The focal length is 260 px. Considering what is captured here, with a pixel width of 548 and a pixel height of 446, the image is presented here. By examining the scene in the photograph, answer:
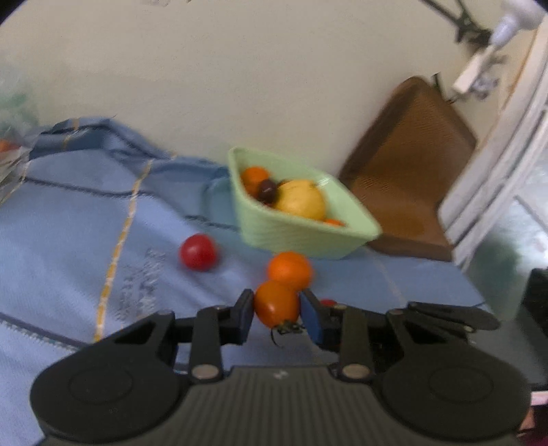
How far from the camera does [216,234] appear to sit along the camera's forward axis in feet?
0.80

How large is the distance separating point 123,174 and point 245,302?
209 millimetres

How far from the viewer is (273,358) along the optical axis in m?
0.17

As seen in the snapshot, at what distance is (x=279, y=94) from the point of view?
0.973 ft

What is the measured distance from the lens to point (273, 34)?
234 mm

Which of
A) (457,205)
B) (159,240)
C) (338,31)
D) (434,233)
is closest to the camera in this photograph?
(159,240)

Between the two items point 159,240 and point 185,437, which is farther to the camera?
point 159,240

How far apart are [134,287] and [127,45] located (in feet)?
0.85

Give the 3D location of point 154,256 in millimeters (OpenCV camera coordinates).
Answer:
(-101, 17, 187)

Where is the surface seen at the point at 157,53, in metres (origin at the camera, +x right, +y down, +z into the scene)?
(-0.139, -0.205, 0.208)

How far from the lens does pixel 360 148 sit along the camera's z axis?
0.38 metres

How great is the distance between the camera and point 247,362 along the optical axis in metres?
0.15

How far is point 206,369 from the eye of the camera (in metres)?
0.06

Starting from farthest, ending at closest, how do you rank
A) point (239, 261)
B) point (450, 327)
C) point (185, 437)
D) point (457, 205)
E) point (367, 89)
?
point (457, 205) > point (367, 89) > point (239, 261) > point (450, 327) > point (185, 437)

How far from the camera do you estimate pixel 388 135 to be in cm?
36.6

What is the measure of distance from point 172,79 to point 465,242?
28.44 inches

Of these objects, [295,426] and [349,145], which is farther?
[349,145]

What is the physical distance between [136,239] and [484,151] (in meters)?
0.77

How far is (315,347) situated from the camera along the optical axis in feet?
0.61

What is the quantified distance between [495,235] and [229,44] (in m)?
0.70

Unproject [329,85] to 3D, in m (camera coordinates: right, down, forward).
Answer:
(0.068, -0.207, 0.305)

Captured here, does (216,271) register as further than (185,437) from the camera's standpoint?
Yes

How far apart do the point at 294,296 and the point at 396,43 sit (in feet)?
1.26
